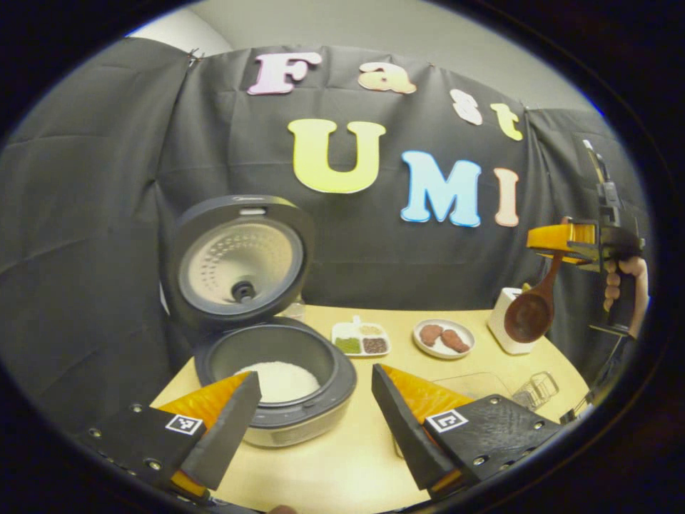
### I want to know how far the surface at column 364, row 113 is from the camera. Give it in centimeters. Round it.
74 cm

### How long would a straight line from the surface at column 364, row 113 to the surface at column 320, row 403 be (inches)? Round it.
40 in

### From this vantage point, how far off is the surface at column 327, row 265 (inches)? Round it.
35 in

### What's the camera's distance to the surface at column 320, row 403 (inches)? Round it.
10 in

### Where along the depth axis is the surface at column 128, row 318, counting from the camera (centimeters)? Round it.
51 cm

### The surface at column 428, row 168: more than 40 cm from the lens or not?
Yes

